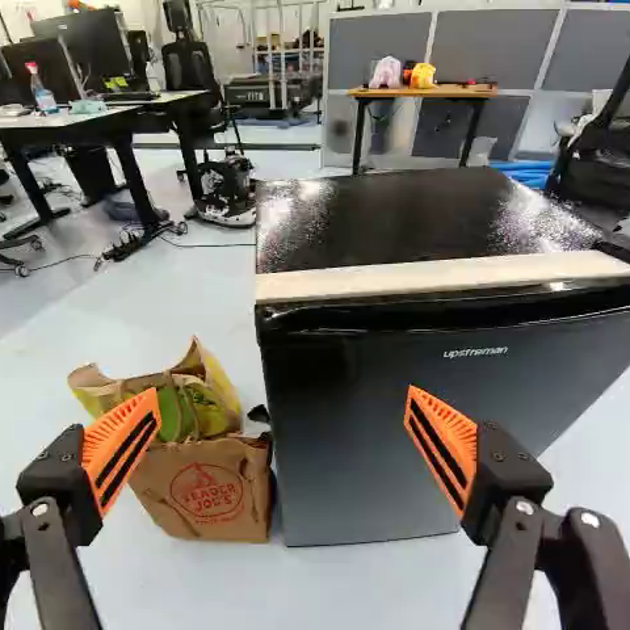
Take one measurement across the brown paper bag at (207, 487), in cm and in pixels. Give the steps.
Physical size ≈ 33.0 cm
Opposite edges: (131, 487), (269, 487)
Apparent size = 269 - 131 = 138 px
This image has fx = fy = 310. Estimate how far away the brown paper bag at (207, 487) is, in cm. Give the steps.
Distance from the camera = focal length × physical size / apparent size = 310 × 33.0 / 138 = 74.1 cm
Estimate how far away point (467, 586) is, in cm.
73.1
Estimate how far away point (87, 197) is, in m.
2.922
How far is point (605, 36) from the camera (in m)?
2.017
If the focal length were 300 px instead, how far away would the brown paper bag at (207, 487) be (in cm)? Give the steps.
Distance from the camera = focal length × physical size / apparent size = 300 × 33.0 / 138 = 71.7 cm
